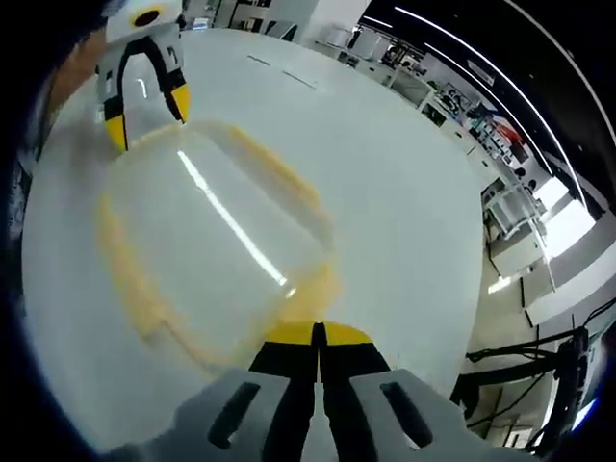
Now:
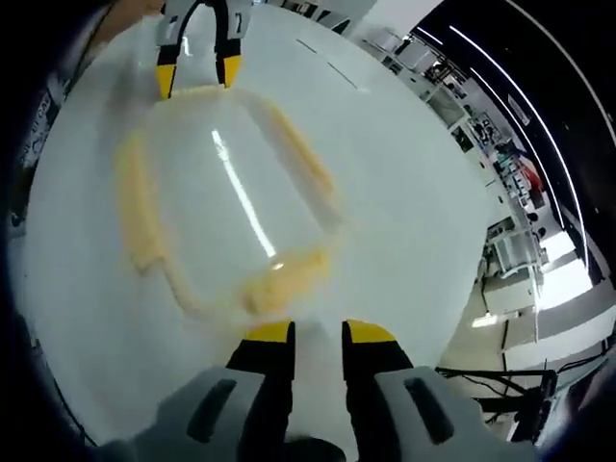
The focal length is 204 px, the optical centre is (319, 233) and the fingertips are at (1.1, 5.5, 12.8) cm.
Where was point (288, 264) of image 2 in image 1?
[299, 288]
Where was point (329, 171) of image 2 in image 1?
[308, 181]
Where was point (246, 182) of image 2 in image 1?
[233, 211]
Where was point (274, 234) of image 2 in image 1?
[278, 259]
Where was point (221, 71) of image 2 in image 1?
[174, 107]
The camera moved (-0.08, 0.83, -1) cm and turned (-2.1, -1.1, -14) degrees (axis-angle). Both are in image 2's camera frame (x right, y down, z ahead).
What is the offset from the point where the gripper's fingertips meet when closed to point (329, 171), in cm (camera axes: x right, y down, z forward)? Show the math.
Same point in image 1: (308, 181)
Lens distortion: small
Without the rotation = (308, 181) rotated by (2.1, 1.1, 14) degrees = (326, 172)
Shift in x = 326 − 329 = -3 px, too small to triangulate
Estimated depth ≈ 19.2 cm
Right of the camera ≈ 1.0 cm
Down from the camera ≈ -6.0 cm
Offset = (right, down, depth) − fingertips = (1.0, -6.0, 19.2) − (1.1, 5.5, 12.8) = (-0.1, -11.5, 6.4) cm
Between the fingers? no
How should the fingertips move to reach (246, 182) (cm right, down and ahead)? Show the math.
Same point in image 1: (233, 211)
Lens distortion: small
Without the rotation = (233, 211) rotated by (2.1, 1.1, 14) degrees = (246, 184)
Shift in y = 184 − 182 = 2 px, too small to triangulate
Estimated depth ≈ 14.6 cm
Right of the camera ≈ -5.5 cm
Down from the camera ≈ -3.9 cm
Offset = (right, down, depth) − fingertips = (-5.5, -3.9, 14.6) − (1.1, 5.5, 12.8) = (-6.6, -9.4, 1.8) cm
Between the fingers? no
